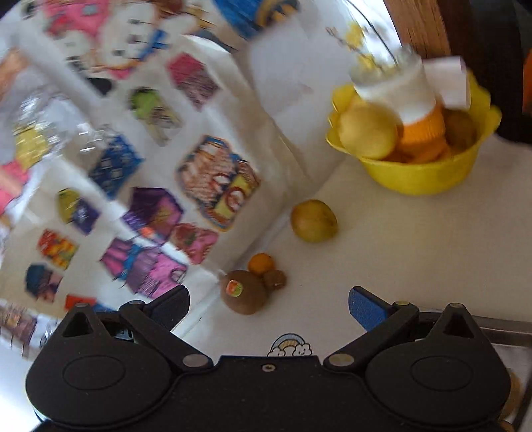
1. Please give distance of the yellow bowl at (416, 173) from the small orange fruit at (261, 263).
~21.4 cm
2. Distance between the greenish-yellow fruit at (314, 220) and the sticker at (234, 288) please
I get 12.7 cm.
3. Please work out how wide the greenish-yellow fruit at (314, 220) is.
5.6 cm or so.
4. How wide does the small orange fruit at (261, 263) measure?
I'd put it at 3.7 cm.
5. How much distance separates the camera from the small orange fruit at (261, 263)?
The depth is 32.0 cm.
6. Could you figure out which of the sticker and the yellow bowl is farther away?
The sticker is more distant.
